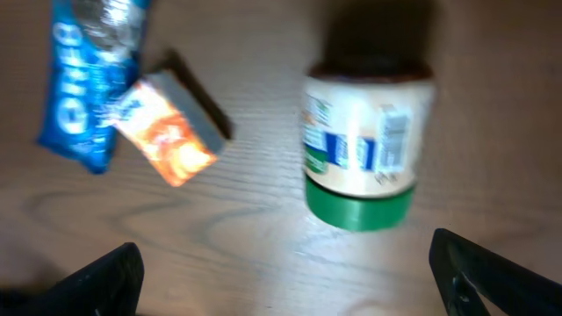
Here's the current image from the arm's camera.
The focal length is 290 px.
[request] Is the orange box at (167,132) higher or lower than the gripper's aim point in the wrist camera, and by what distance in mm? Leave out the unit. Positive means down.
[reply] -5
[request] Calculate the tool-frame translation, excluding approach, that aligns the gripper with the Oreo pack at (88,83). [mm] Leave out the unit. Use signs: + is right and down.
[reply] [-141, -34]
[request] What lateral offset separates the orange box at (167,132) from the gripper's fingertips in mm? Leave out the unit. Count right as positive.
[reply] -78
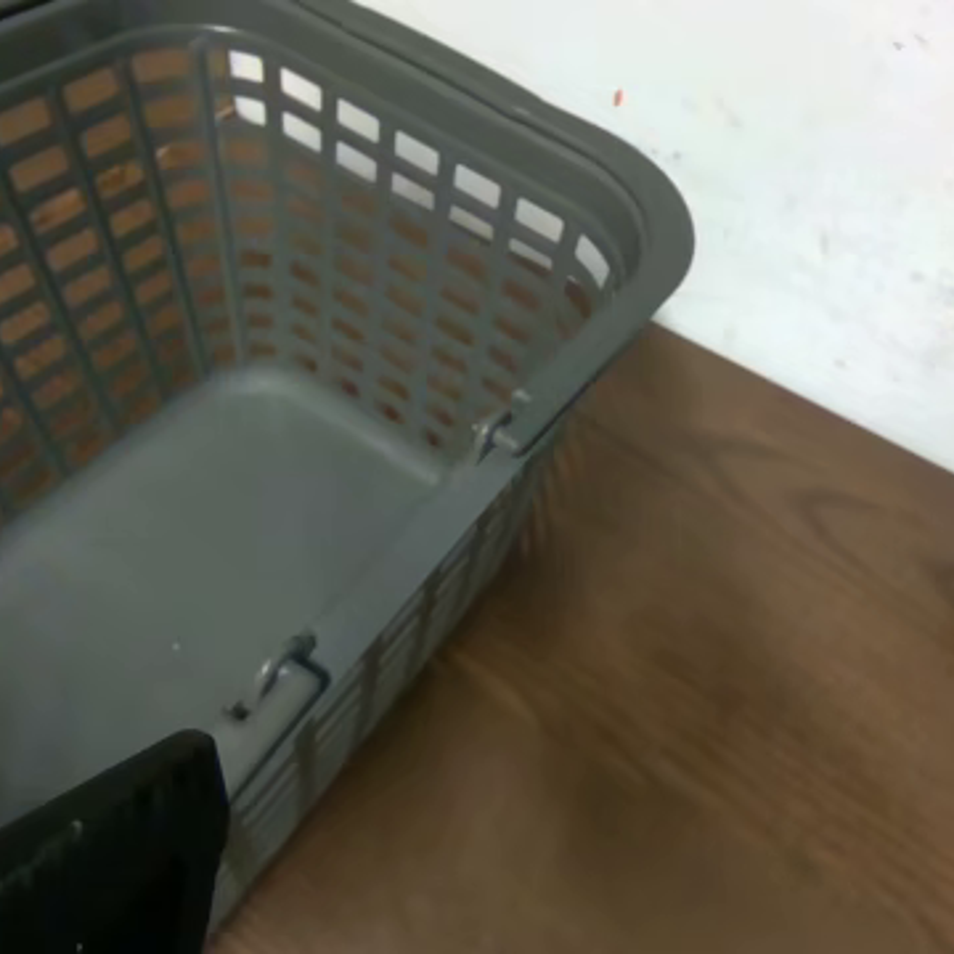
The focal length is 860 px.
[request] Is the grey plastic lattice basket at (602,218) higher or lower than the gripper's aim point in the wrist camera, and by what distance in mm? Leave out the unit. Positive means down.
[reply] -8
